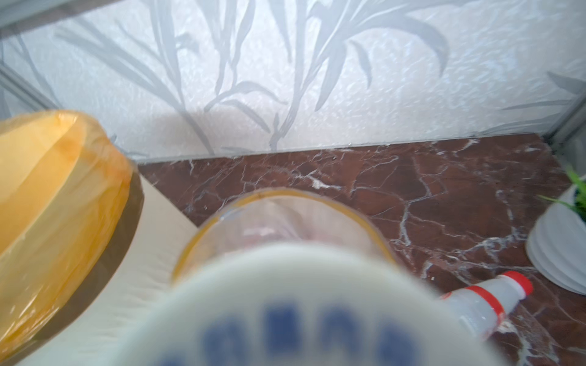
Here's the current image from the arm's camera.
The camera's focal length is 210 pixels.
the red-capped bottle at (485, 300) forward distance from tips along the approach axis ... 11 centimeters
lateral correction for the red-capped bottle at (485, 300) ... Right
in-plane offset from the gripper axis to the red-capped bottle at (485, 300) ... 25 centimeters to the right / 15 centimeters down
